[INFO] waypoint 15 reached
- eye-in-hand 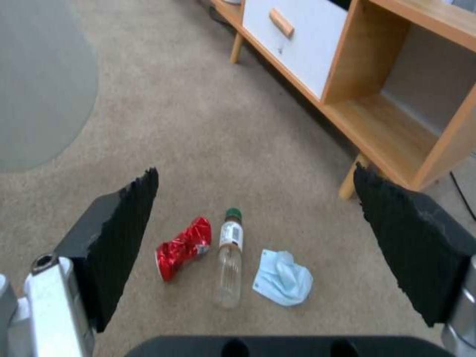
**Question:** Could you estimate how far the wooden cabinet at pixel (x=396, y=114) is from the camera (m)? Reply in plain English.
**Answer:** The distance from the camera to the wooden cabinet at pixel (x=396, y=114) is 0.769m.

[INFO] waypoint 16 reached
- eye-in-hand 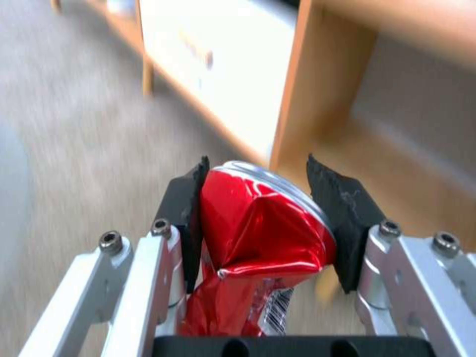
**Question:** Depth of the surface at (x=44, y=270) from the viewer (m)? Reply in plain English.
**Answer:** Measured from the camera, the surface at (x=44, y=270) is 0.450m away.

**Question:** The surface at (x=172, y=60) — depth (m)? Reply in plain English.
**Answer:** The distance from the camera to the surface at (x=172, y=60) is 0.588m.

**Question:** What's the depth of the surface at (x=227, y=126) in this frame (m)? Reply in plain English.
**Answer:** Looking through the camera, the surface at (x=227, y=126) is about 0.495m away.

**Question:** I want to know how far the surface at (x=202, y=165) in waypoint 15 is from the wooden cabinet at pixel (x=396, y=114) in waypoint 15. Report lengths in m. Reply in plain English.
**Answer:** The estimated distance from the wooden cabinet at pixel (x=396, y=114) in waypoint 15 to the surface at (x=202, y=165) in waypoint 15 is 0.625m.

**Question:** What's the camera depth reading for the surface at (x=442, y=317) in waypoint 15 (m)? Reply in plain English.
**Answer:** Relative to the camera, the surface at (x=442, y=317) in waypoint 15 sits at a depth of 0.076m.

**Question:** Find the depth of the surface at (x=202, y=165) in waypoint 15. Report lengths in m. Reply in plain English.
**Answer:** Looking through the camera, the surface at (x=202, y=165) in waypoint 15 is about 0.715m away.

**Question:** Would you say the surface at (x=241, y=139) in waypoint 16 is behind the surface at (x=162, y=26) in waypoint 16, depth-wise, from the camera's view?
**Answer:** No.

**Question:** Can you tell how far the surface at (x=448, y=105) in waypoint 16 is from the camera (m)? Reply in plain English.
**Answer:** The picture puts the surface at (x=448, y=105) in waypoint 16 at a depth of 0.476m.

